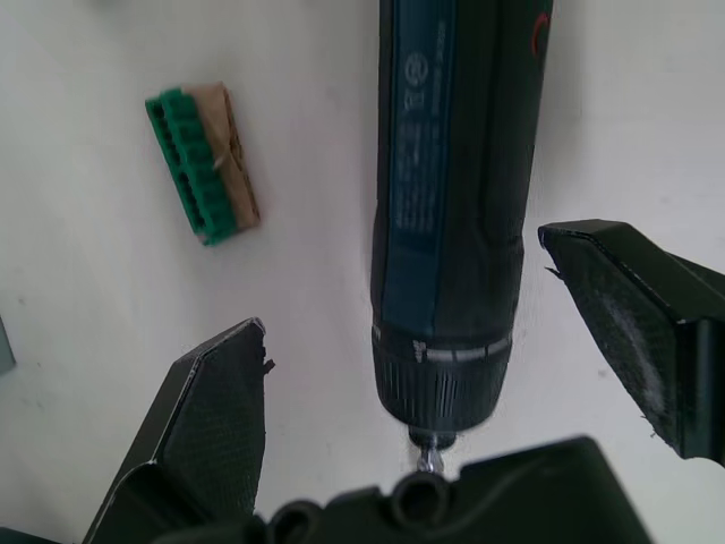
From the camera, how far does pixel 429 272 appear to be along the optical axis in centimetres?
10.6

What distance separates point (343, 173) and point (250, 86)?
1.76 inches

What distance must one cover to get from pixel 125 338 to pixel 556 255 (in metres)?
0.212

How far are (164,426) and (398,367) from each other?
59mm

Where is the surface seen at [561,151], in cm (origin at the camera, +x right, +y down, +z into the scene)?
(5.5, -3.2, 12.1)

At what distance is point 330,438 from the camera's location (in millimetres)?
185

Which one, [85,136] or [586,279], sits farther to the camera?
[85,136]

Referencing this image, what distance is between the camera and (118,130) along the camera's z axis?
7.27 inches

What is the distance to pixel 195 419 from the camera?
0.241 feet

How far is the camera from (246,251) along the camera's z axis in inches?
7.00

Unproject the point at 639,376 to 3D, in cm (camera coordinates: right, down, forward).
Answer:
(4.7, 1.8, 7.4)

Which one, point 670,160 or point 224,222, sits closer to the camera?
point 670,160

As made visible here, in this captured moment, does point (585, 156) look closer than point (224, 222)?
Yes

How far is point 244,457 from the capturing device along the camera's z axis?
8.3cm

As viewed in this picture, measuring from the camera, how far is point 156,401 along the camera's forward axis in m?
0.075

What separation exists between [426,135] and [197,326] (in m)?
0.150

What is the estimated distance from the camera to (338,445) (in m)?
0.185

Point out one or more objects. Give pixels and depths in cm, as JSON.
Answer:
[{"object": "electric screwdriver", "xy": [454, 204], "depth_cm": 9.9}]
